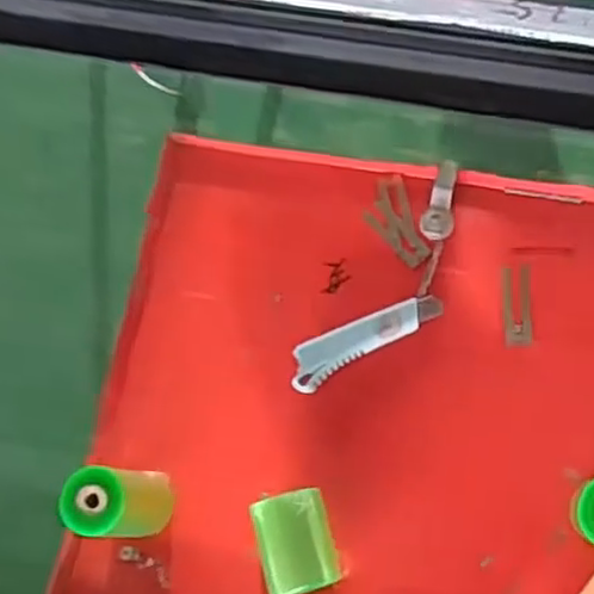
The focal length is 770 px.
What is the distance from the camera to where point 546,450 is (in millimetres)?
677

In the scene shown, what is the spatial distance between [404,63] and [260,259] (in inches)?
13.53

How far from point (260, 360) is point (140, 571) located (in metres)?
0.23

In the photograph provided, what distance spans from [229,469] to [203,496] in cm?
3.6

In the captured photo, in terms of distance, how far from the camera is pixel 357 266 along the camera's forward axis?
2.580ft

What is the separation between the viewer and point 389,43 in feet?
1.61

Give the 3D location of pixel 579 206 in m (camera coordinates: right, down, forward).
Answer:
(0.269, -0.087, 0.720)

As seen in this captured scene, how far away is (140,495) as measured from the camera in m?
0.71

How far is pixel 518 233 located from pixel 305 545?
1.144ft

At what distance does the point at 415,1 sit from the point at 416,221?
33.9cm

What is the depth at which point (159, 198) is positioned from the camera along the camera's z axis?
0.85 m

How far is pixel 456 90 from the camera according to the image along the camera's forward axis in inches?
18.95

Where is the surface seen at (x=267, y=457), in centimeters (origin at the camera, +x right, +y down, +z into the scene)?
(-2.6, 15.3, 74.3)

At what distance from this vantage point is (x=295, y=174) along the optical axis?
0.82 metres

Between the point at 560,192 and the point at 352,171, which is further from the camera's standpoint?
the point at 352,171

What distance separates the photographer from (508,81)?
1.495 ft

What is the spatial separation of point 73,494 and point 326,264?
31.2 centimetres

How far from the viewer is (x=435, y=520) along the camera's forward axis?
69.7cm

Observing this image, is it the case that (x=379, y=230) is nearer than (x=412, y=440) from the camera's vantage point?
No

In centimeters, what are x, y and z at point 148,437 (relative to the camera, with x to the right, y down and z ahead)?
(-13.5, 13.4, 76.2)

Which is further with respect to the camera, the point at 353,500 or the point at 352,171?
the point at 352,171
